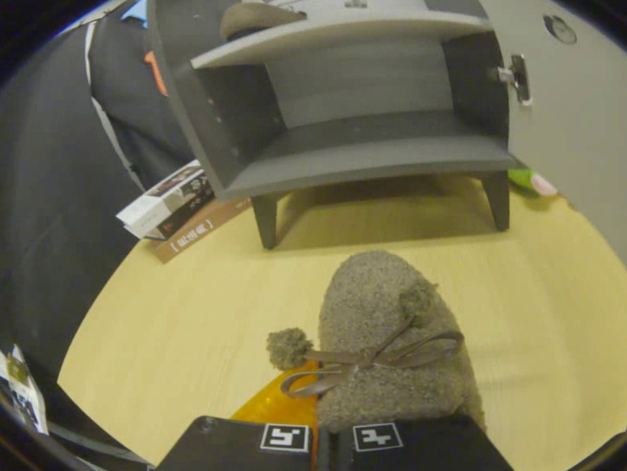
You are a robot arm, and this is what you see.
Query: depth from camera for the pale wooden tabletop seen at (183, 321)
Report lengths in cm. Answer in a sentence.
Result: The pale wooden tabletop seen at (183, 321) has a depth from the camera of 31.7 cm.
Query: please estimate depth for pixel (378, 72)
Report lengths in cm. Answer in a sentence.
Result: The distance from the camera to pixel (378, 72) comes out to 40.8 cm.
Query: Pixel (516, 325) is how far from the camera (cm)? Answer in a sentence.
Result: The depth of pixel (516, 325) is 18.6 cm.
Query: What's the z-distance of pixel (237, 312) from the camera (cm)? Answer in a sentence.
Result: The range from the camera to pixel (237, 312) is 31.0 cm.
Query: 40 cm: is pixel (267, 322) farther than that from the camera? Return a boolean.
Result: False
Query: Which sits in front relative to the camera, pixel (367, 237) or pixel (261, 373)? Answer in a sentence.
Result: Of pixel (261, 373) and pixel (367, 237), the one nearer the lens is pixel (261, 373).
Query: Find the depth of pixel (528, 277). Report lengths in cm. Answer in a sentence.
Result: Pixel (528, 277) sits 22.7 cm from the camera.
